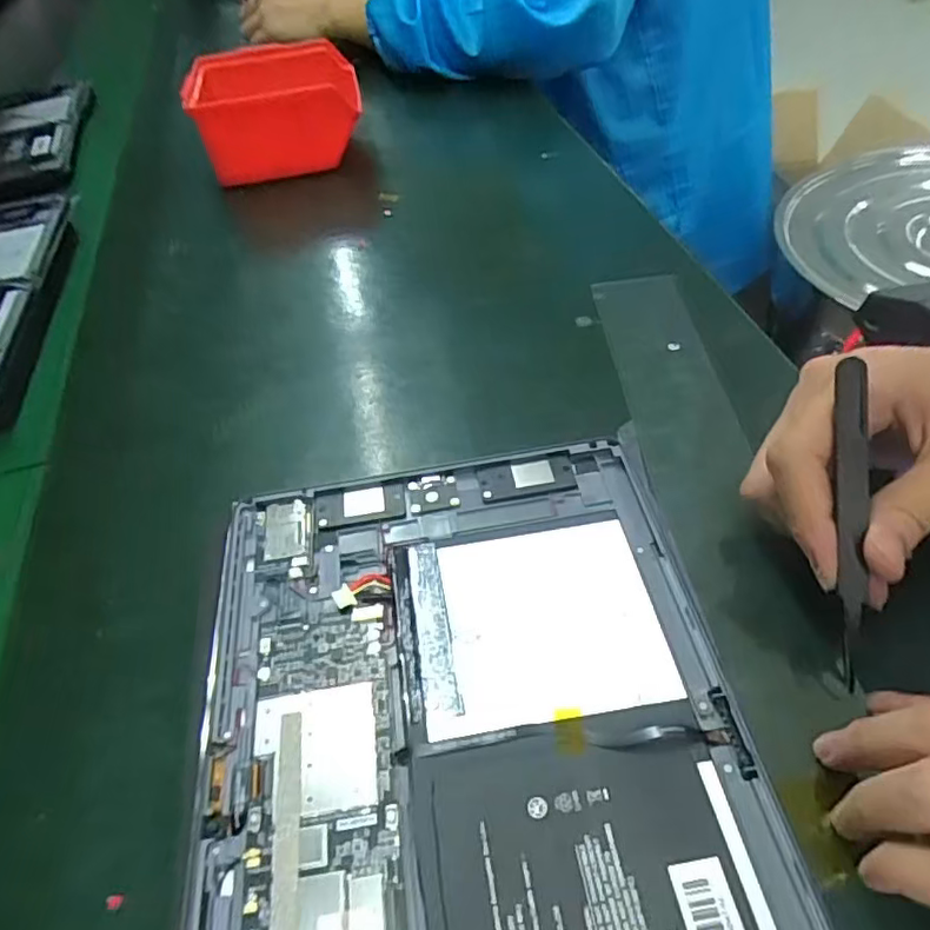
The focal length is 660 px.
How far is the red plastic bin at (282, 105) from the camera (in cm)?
58.4
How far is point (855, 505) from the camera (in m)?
0.225
